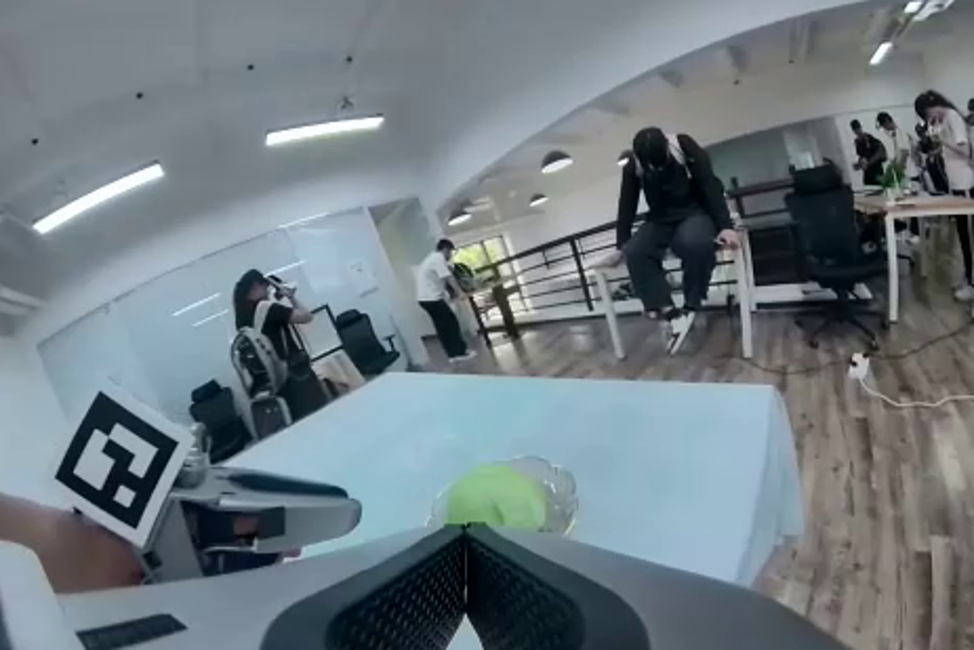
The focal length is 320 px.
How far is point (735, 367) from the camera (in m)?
1.57
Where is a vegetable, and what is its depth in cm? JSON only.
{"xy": [487, 499], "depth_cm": 28.5}
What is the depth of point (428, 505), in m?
0.39
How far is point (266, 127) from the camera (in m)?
2.62
